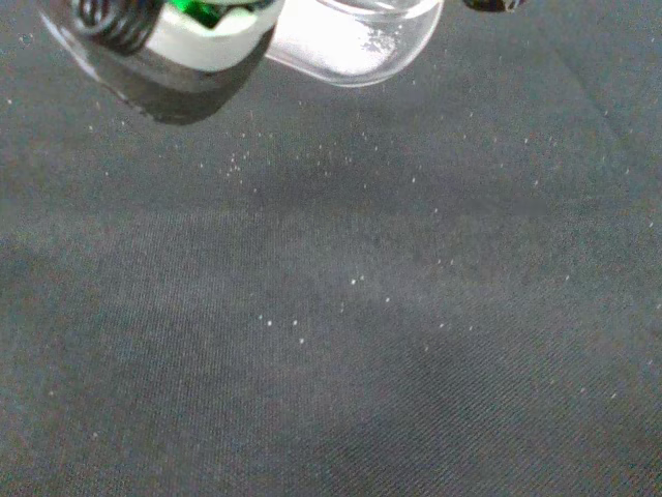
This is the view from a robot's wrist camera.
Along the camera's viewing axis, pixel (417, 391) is 0.136 m out.
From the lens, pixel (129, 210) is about 0.175 m away.
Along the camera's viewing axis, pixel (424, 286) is 0.158 m out.
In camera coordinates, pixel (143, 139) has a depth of 0.200 m.
